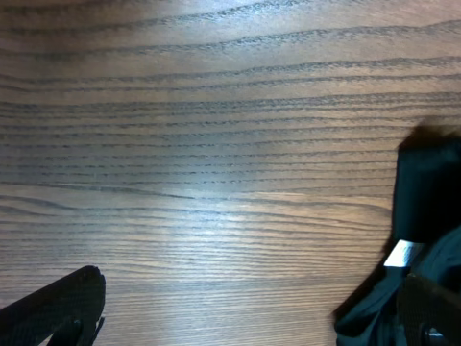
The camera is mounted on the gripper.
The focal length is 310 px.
Question: Would you say the small white label at column 399, row 254 is left or right of the gripper?
Answer: right

Question: If the hand keeps moving straight where it points, how far until the fingertips are level with the small white label at column 399, row 254 in centimetres?
Answer: 11.5

